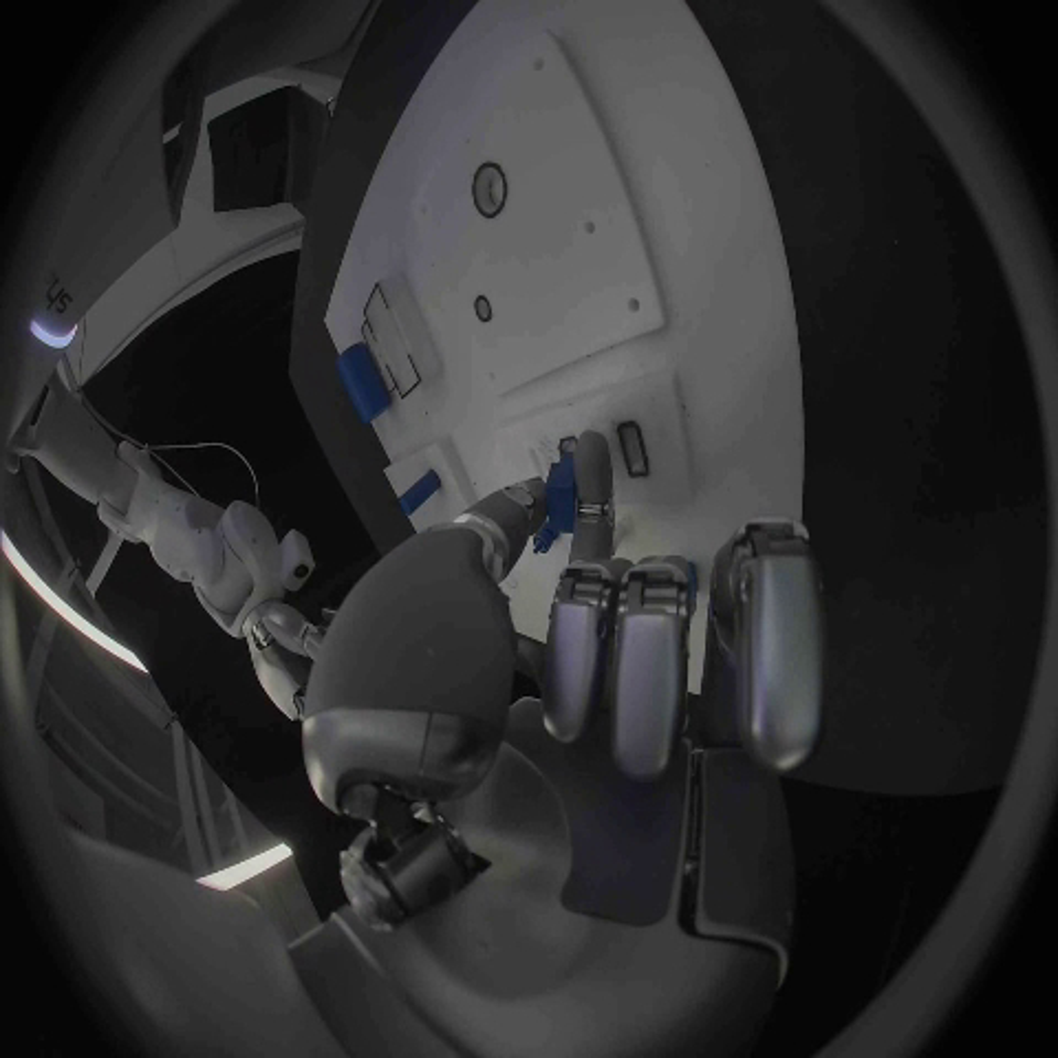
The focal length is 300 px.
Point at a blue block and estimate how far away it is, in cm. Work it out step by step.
Pixel: (362, 380)
Opposite edges: (347, 349), (380, 414)
Apparent span = √((380 − 347)² + (414 − 349)²) = 73 px
Actual span ≈ 5.9 cm
Depth = focal length × actual span / apparent span = 300 × 5.9 / 73 = 24.2 cm
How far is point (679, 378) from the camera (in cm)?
11.0
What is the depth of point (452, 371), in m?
0.191
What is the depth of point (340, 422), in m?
0.387
